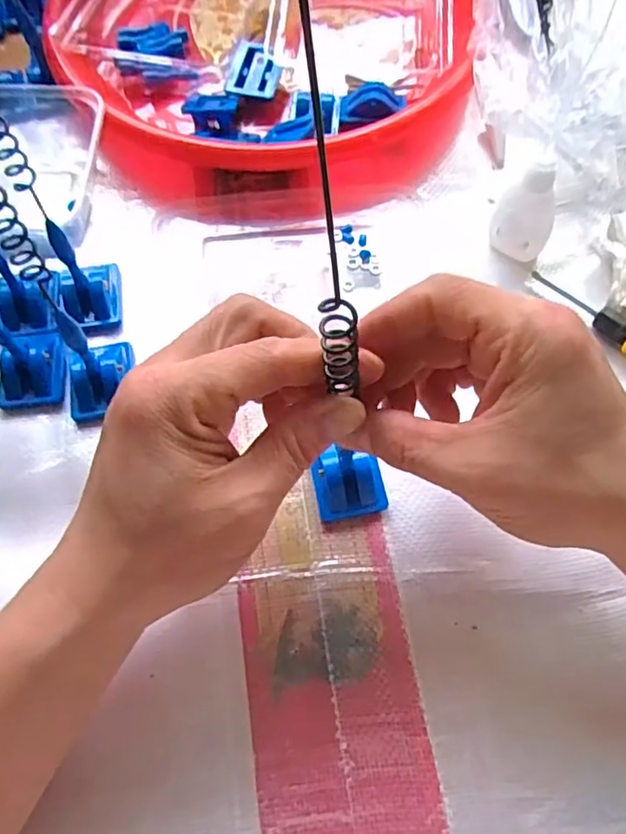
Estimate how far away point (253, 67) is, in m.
0.397
